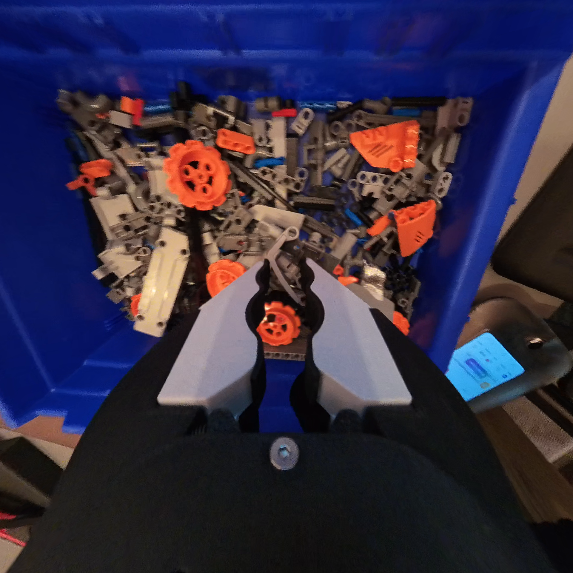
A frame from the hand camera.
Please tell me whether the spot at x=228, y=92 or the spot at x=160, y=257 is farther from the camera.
The spot at x=160, y=257

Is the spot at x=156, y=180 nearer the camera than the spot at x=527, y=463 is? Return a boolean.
True

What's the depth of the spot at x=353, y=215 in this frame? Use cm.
17.6 centimeters

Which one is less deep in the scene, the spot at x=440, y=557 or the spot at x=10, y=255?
The spot at x=440, y=557

